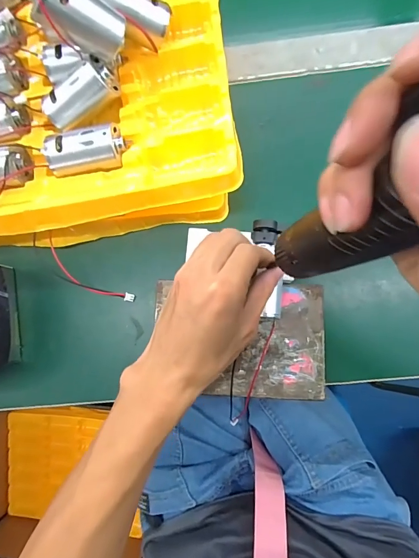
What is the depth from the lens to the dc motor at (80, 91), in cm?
28.8
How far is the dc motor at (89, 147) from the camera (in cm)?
28.7
